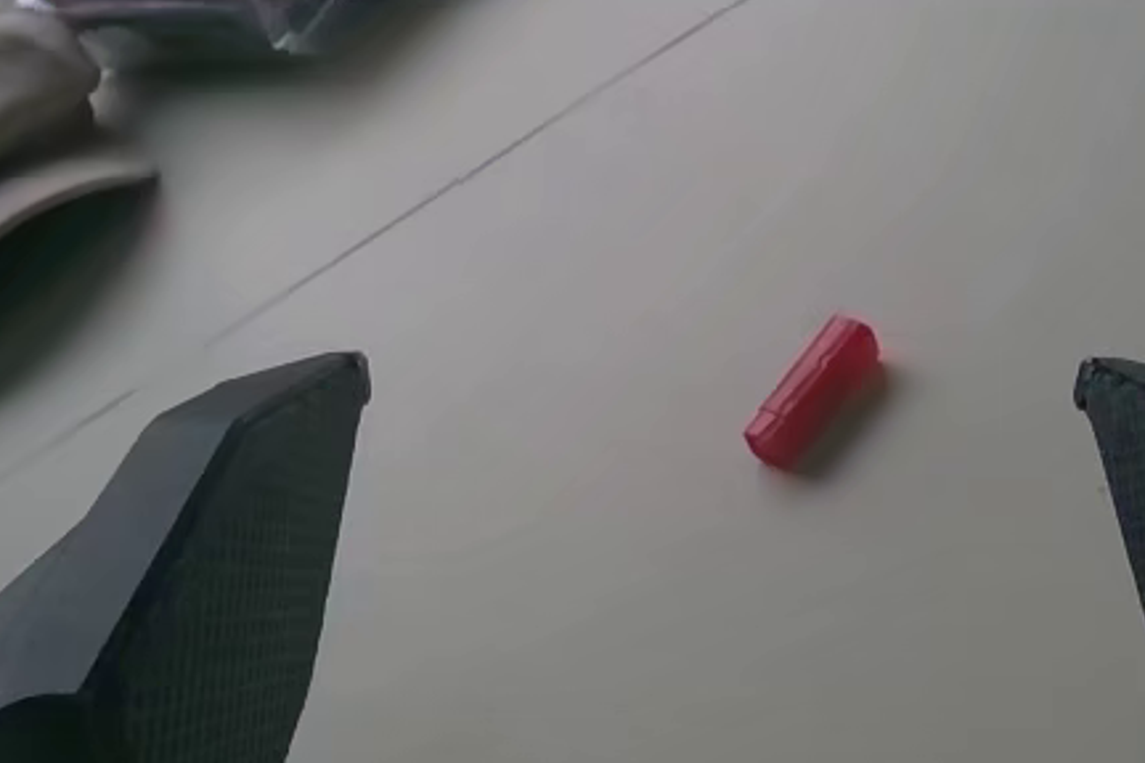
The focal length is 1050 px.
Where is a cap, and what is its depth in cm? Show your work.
Position in the image: (812, 390)
Edge pixels: (759, 454), (870, 329)
Apparent span = √((870 - 759)² + (454 - 329)²) = 167 px
Actual span ≈ 3.1 cm
Depth = focal length · actual span / apparent span = 1050 · 3.1 / 167 = 19.5 cm
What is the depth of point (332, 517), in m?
0.09
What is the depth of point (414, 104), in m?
0.35
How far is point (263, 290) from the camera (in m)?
0.31
